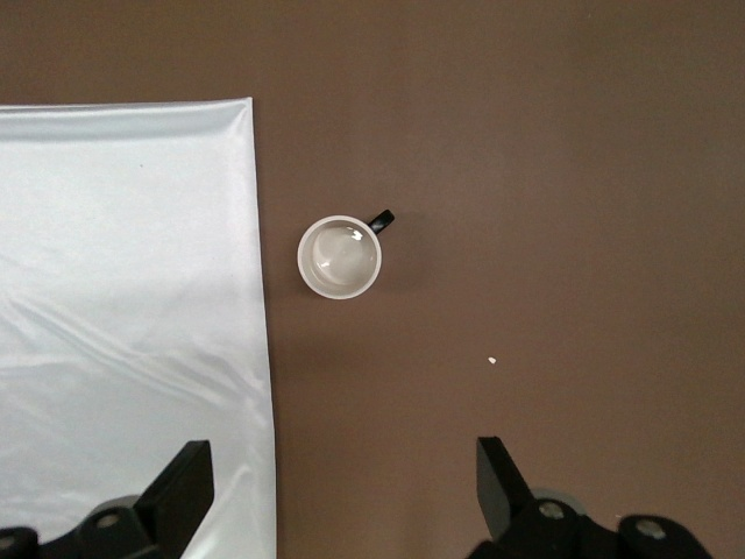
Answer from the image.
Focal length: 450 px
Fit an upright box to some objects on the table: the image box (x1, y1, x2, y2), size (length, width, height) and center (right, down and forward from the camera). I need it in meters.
1. white mug: [297, 210, 395, 299]; [0.109, 0.101, 0.055]; [-0.033, -0.028, 0.565] m

